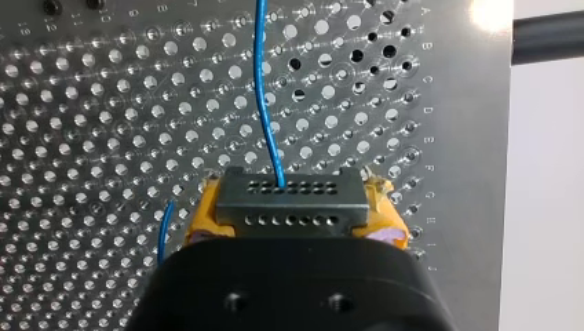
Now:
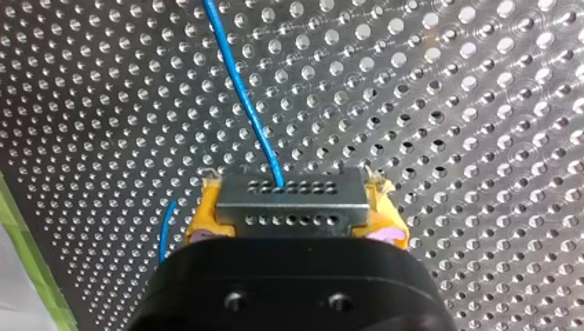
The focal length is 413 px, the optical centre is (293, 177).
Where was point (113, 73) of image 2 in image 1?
out of view
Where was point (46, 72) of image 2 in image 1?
out of view
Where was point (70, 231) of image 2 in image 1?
out of view
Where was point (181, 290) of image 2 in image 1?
on the gripper
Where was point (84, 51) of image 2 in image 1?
out of view
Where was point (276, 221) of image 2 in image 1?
moved
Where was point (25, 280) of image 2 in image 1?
out of view
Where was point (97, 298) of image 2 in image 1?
out of view
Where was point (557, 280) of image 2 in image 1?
out of view
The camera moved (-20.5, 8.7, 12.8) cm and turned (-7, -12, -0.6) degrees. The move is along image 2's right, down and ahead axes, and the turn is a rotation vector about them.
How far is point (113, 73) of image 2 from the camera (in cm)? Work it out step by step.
Match in image 1: out of view, so can't triangulate
Depth ≈ 33.6 cm
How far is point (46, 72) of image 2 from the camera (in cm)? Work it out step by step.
Match in image 1: out of view, so can't triangulate
Depth ≈ 35.6 cm
